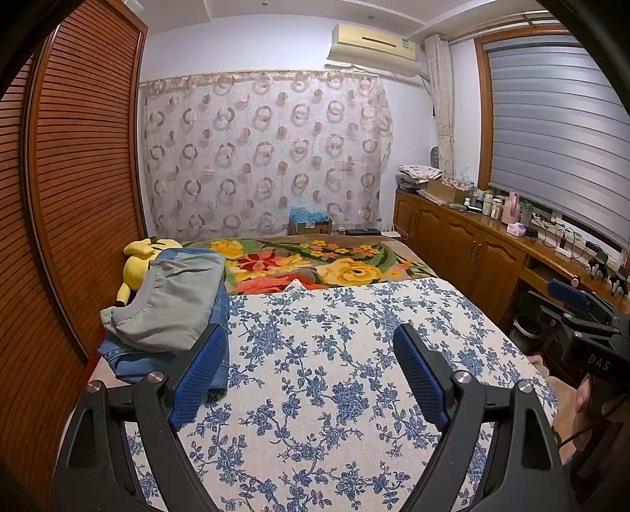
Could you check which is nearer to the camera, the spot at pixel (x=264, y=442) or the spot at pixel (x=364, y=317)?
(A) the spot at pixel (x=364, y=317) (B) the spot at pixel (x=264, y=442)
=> B
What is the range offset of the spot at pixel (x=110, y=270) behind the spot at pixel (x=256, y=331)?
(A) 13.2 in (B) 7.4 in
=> A
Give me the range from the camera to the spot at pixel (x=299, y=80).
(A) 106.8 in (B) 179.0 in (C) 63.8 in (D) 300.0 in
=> C
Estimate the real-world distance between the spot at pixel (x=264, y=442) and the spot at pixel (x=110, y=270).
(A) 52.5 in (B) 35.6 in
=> B
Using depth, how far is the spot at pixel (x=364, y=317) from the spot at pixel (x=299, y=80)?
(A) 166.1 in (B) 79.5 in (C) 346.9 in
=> B
